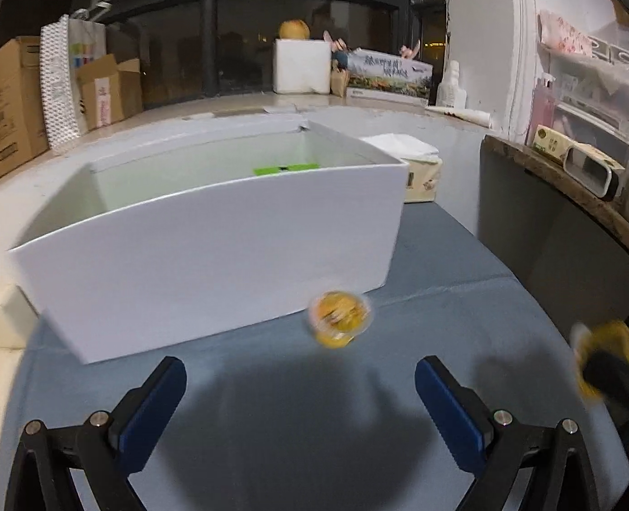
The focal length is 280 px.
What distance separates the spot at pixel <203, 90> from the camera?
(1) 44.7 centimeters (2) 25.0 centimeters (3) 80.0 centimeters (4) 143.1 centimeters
(3) 80.0 centimeters
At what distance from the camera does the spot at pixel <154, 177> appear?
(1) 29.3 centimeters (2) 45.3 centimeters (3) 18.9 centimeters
(1) 29.3 centimeters
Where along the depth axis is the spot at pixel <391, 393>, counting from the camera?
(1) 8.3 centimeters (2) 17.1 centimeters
(2) 17.1 centimeters
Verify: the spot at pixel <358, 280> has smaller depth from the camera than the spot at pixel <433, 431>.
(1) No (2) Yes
(1) No
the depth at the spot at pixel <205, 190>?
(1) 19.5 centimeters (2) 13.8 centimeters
(2) 13.8 centimeters
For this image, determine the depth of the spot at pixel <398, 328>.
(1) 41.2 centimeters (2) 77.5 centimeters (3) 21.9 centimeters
(3) 21.9 centimeters
